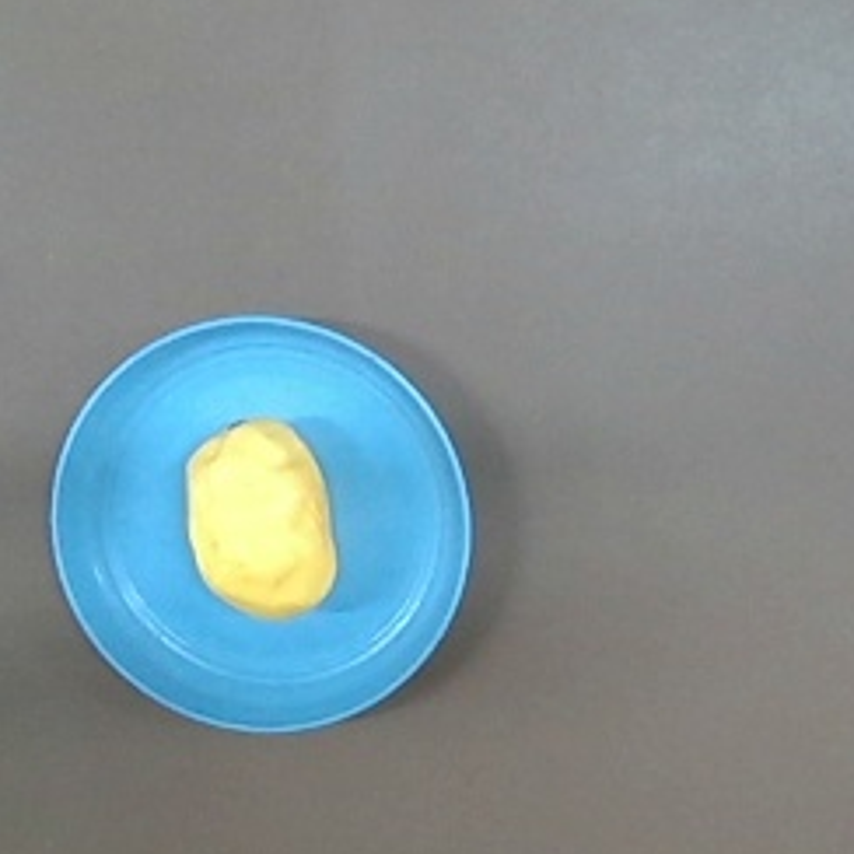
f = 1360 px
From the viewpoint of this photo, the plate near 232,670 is 652 millimeters away.
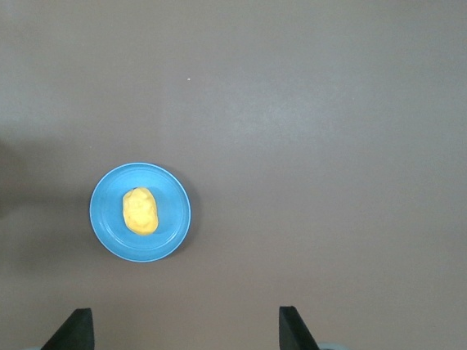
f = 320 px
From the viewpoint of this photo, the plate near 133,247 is 637 millimeters away.
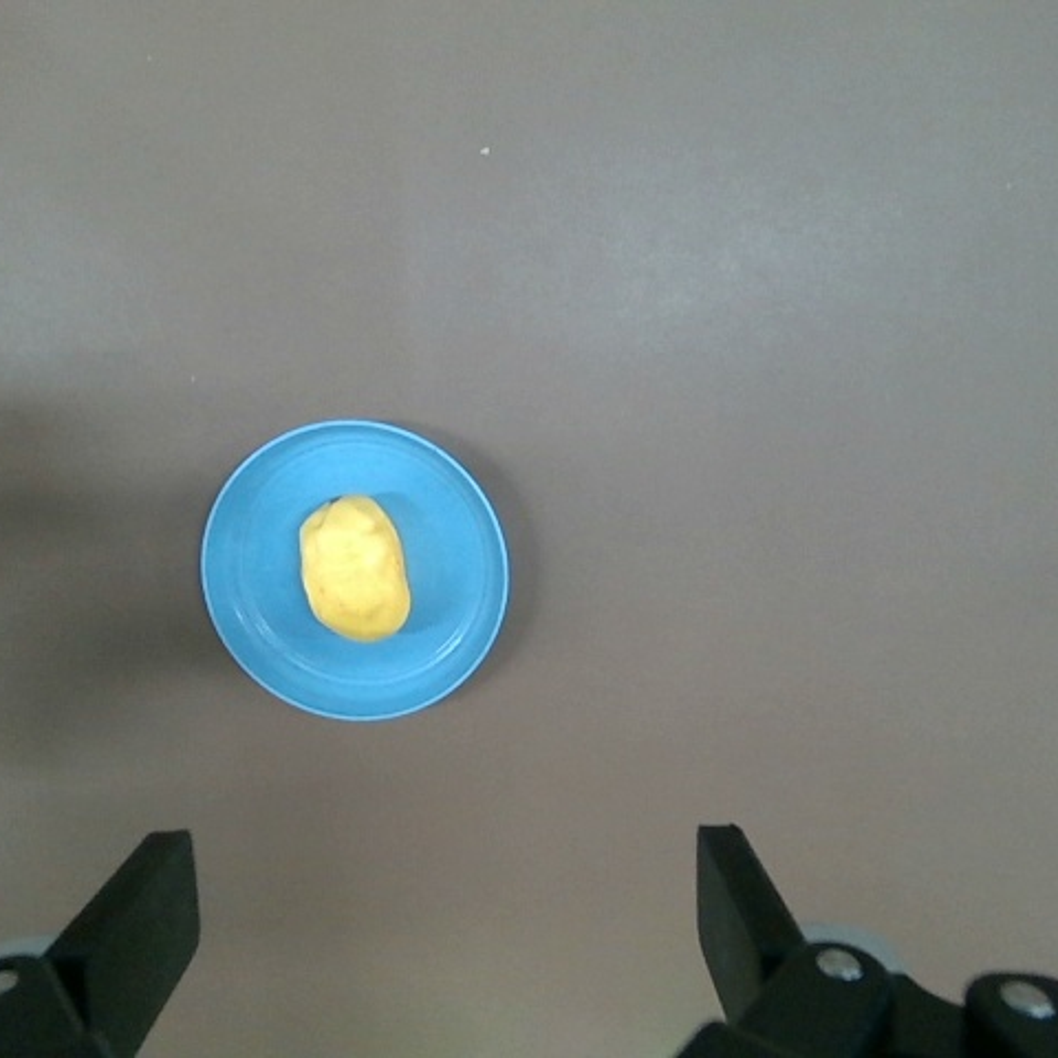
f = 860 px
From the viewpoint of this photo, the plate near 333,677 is 571 millimeters away.
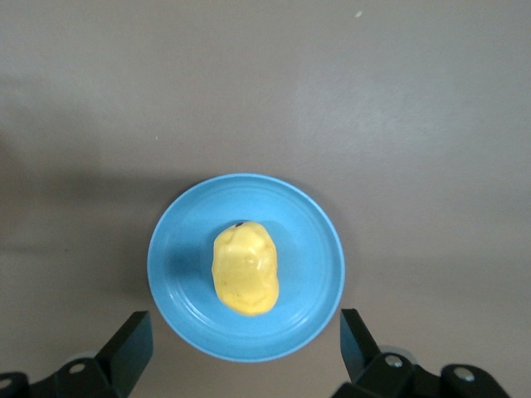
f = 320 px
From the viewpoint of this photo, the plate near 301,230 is 318 millimeters away.
